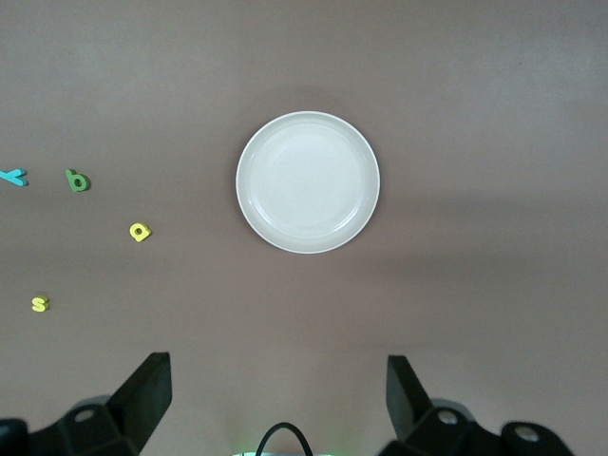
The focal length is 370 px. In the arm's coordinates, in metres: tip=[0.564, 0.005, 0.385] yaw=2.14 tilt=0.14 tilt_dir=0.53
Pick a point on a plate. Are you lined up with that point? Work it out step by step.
Plate: at (307, 171)
Where the gripper would land: (297, 202)
Gap right in the image ~ 0.015 m
Gap up in the image ~ 0.045 m
Image right, in the arm's axes = (cos(yaw), sin(yaw)) = (cos(2.14), sin(2.14)) = (-0.539, 0.842)
Image up, in the arm's axes = (-sin(yaw), cos(yaw)) = (-0.842, -0.539)
Move = gap right * image right + gap up * image up = 0.015 * (-0.539, 0.842) + 0.045 * (-0.842, -0.539) = (-0.046, -0.012) m
New position = tip + move = (0.564, 0.005) + (-0.046, -0.012) = (0.518, -0.007) m
Distance to move = sqrt((-0.046)**2 + (-0.012)**2) = 0.048 m
Lined up (within 0.02 m)? 0.048 >= 0.02, so no
